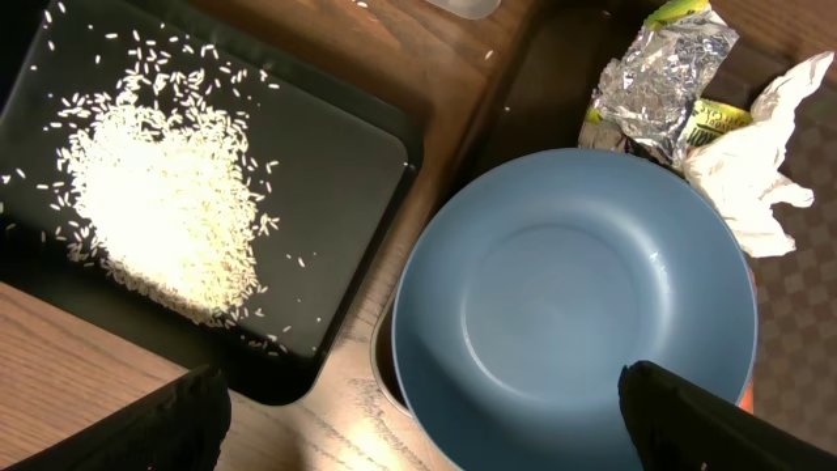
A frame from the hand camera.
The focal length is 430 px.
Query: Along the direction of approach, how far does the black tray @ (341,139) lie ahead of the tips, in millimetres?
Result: About 200 millimetres
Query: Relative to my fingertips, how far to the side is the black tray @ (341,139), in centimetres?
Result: Left by 5.1 centimetres
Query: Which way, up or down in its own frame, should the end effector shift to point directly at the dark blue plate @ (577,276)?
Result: Down
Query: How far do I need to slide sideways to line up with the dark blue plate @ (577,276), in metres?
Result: Right by 0.102 metres
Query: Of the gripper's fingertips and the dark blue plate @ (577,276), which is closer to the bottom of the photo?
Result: The gripper's fingertips
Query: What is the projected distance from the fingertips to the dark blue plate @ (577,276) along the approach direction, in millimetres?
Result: About 167 millimetres
